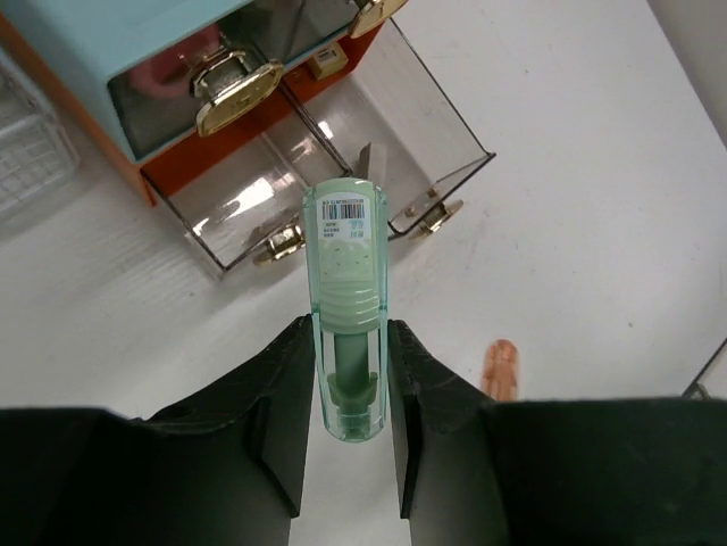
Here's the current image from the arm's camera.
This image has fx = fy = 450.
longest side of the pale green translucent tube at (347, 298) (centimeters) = 8.6
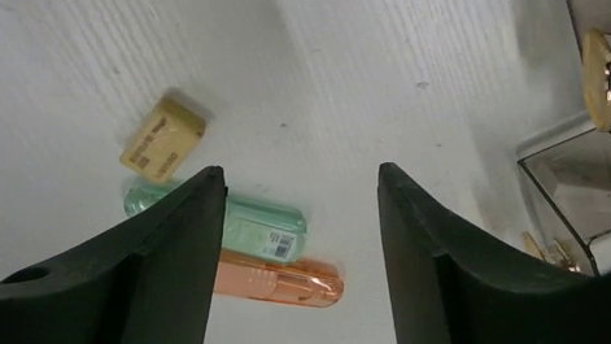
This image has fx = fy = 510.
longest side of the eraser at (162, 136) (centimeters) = 3.6
